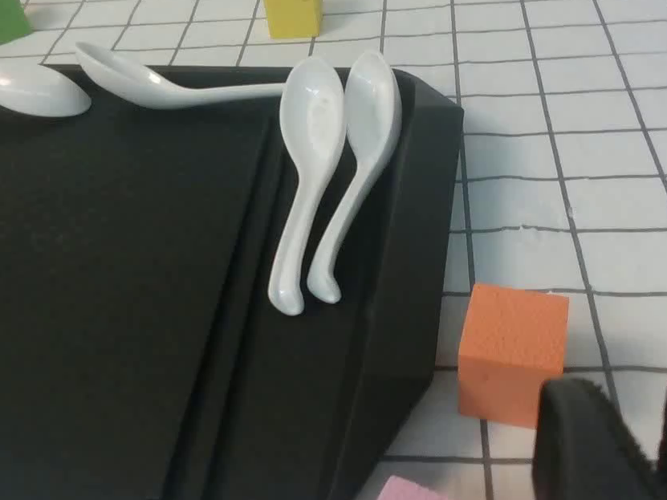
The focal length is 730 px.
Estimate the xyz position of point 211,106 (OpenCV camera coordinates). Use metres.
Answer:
(-0.076, -0.089, 0.454)

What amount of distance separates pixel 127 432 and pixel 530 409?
0.511ft

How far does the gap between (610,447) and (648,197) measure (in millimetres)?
300

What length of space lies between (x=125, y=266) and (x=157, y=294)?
0.097ft

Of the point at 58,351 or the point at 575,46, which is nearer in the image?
the point at 58,351

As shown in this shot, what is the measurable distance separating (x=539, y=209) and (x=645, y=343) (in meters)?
0.090

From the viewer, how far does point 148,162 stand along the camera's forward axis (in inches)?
16.51

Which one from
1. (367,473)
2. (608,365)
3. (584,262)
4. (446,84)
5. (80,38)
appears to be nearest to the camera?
(367,473)

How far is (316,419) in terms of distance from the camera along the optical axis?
28.2 centimetres

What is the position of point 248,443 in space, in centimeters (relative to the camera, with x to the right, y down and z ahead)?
(-3.3, 7.4, 27.8)

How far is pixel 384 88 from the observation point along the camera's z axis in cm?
40.2

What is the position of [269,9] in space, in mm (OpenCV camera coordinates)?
(-44, -165, 503)

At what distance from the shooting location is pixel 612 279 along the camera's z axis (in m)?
0.321

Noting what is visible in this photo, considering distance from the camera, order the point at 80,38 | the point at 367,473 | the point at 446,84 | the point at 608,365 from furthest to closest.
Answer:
the point at 80,38
the point at 446,84
the point at 608,365
the point at 367,473

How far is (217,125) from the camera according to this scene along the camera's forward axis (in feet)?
1.438

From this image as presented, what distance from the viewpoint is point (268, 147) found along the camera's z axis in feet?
1.369

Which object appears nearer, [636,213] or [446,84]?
[636,213]

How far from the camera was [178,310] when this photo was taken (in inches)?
13.09

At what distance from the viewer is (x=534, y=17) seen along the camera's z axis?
19.51 inches

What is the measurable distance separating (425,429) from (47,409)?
6.11 inches

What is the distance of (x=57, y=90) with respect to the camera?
0.452 m

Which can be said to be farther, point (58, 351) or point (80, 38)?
point (80, 38)

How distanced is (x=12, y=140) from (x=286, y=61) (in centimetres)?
18.2
